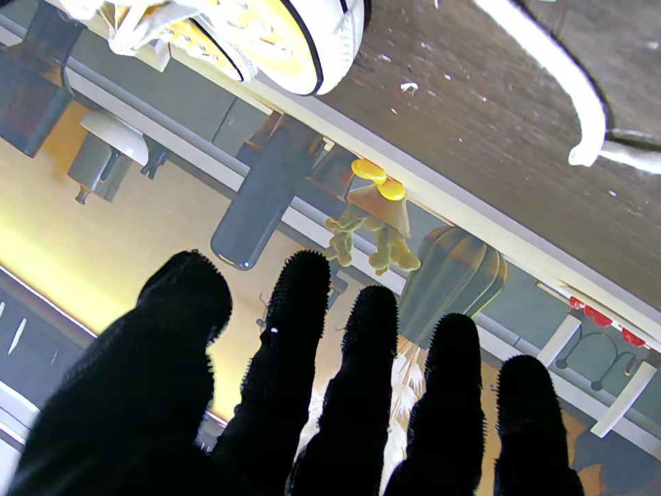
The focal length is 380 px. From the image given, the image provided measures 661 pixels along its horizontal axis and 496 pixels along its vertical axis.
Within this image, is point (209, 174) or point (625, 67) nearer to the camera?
point (625, 67)

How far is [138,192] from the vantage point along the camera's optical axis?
0.614m

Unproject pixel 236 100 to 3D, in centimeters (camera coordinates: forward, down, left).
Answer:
(57.6, -21.9, 14.1)

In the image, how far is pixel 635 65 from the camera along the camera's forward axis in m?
0.119

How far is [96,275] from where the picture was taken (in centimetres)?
63.0

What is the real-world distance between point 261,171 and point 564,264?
42.8cm

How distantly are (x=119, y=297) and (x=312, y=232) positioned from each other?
34.6 cm

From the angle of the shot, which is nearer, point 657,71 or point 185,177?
point 657,71

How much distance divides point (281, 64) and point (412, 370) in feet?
1.496

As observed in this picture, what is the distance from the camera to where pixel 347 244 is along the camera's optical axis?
55.0 centimetres

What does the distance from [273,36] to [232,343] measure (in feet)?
1.649

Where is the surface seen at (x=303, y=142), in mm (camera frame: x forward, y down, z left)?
(556, -152, 39)

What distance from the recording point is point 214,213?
59.3 cm

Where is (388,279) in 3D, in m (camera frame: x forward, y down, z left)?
(0.540, 0.046, -0.084)

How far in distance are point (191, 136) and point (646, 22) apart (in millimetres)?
589

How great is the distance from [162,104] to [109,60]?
0.362 feet

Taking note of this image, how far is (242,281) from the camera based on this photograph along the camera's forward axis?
1.921 ft

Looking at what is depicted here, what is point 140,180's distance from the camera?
2.010ft

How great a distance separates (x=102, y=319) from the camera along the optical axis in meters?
0.629

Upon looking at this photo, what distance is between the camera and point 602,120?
15.5 centimetres

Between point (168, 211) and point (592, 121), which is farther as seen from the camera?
point (168, 211)
